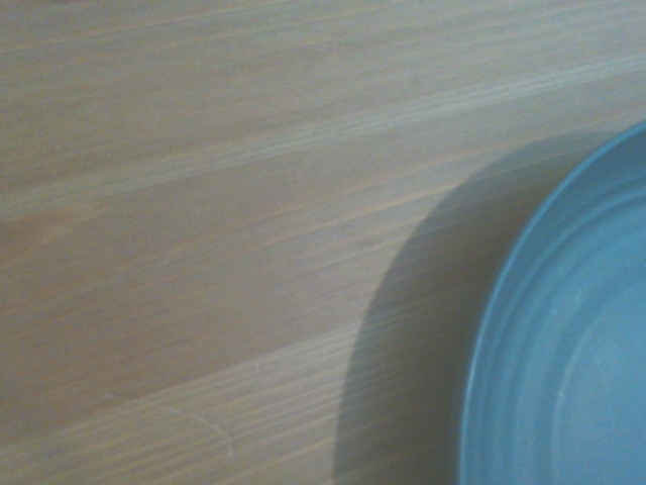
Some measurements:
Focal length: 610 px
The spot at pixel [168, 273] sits 142 millimeters from the camera.
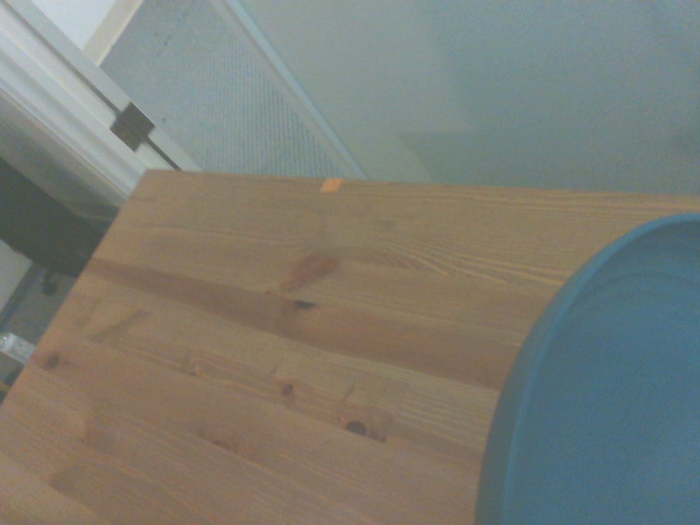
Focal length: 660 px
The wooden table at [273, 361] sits 570 millimeters from the camera.
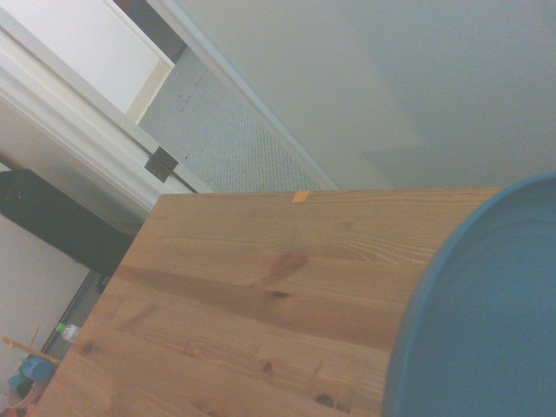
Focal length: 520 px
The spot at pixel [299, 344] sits 505 millimeters from the camera.
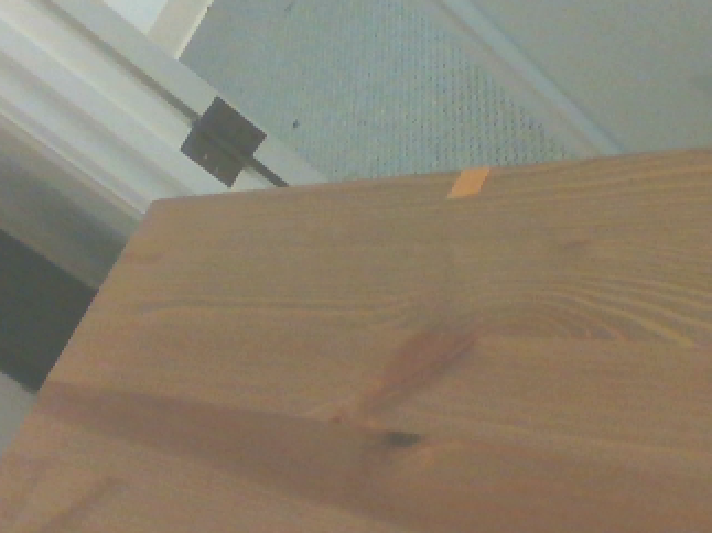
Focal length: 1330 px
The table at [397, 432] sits 534 millimeters from the camera.
